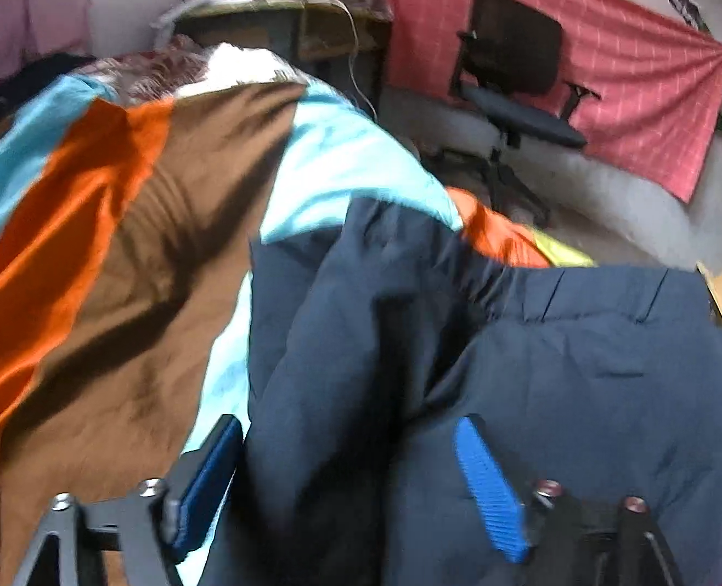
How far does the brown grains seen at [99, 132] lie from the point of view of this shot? I don't see any brown grains in this image.
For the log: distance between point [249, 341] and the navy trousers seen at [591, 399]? The distance is about 7.5 inches.
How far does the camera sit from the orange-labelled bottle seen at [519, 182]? I don't see an orange-labelled bottle.
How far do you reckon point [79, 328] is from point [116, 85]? I'd say 16.1 inches.
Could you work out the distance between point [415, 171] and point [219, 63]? I get 18.1 inches.
